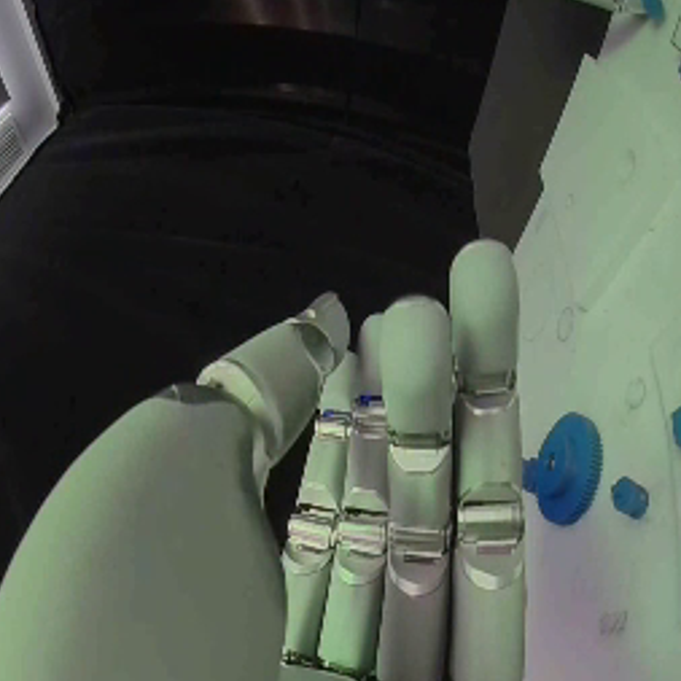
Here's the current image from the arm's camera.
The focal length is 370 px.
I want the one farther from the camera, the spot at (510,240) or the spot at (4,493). The spot at (4,493).
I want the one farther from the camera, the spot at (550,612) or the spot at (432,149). The spot at (432,149).
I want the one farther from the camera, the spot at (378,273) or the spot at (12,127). The spot at (12,127).
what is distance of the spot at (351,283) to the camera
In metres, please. 0.857 m.
